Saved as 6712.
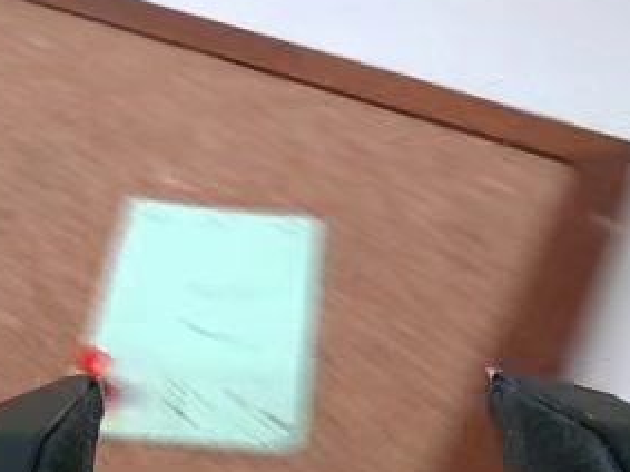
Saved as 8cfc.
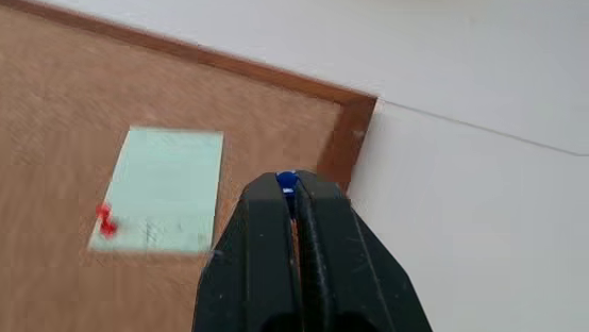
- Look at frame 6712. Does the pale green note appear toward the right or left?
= left
